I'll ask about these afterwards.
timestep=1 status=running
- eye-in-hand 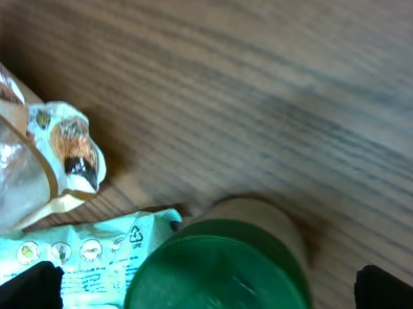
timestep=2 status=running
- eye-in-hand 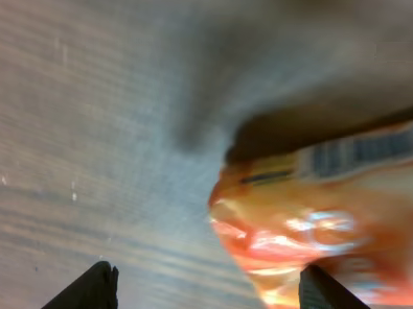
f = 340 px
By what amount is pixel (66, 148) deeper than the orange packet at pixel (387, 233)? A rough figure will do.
0.04 m
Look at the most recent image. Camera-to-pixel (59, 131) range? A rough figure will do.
0.12 m
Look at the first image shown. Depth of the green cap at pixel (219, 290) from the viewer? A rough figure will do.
0.11 m
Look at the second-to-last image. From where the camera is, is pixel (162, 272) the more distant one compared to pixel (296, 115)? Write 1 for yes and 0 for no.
0
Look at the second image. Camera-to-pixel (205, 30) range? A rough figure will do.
0.08 m
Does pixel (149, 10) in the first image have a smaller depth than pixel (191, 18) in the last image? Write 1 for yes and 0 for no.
0
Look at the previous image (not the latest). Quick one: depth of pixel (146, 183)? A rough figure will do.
0.21 m
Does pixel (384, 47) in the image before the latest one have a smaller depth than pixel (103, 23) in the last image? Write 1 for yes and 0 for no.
0
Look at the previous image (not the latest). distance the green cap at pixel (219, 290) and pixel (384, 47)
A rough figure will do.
0.15 m
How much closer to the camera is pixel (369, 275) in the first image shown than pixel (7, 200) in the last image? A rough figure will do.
0.06 m
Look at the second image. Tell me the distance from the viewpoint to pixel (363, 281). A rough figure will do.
0.09 m
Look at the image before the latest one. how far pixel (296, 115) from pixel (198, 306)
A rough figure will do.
0.12 m
